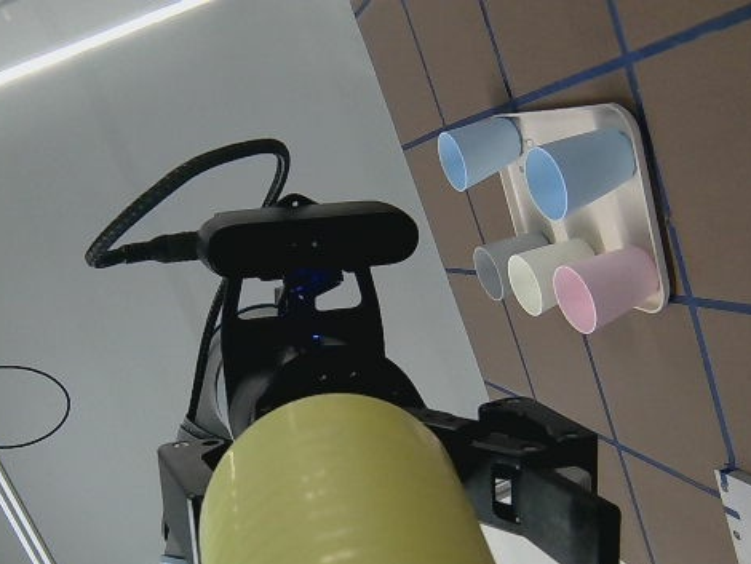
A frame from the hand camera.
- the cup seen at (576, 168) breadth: 0.065 metres
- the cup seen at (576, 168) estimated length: 0.104 metres
